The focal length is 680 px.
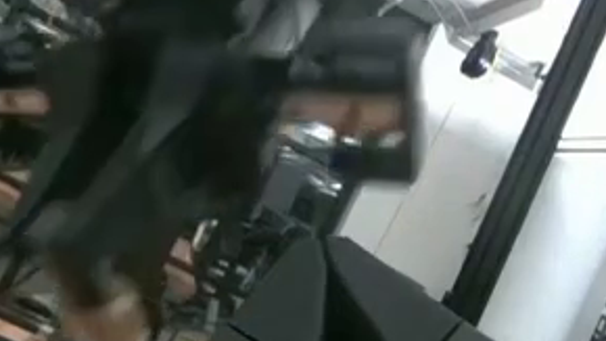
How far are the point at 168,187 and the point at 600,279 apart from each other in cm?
498.2

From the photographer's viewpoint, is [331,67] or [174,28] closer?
[331,67]

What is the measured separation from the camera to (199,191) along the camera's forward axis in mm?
234

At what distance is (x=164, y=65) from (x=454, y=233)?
5.057 m

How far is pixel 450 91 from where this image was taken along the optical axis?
5.233 m

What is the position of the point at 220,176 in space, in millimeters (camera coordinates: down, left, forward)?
(2, 29, 236)

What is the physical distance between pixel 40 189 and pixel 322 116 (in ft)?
0.309

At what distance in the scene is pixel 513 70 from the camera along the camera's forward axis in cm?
518.5

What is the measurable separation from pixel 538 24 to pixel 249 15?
4747 millimetres

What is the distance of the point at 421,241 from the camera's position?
509.7 centimetres

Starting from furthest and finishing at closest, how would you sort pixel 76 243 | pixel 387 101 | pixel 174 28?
pixel 174 28
pixel 387 101
pixel 76 243

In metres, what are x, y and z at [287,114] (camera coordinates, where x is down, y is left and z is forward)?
(-0.019, 0.006, 0.232)

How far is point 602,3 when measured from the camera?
859 millimetres

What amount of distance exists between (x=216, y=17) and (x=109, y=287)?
0.343 ft

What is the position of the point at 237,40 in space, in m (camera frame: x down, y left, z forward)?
(-0.048, 0.025, 0.248)

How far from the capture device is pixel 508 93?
5275 millimetres

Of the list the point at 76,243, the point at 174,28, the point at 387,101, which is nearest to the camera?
the point at 76,243

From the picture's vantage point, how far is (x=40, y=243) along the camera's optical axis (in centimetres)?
18.8

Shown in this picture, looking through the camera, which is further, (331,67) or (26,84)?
(26,84)

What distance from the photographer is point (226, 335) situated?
7.1cm

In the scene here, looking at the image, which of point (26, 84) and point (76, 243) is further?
point (26, 84)

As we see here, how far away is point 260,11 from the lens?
25.6cm
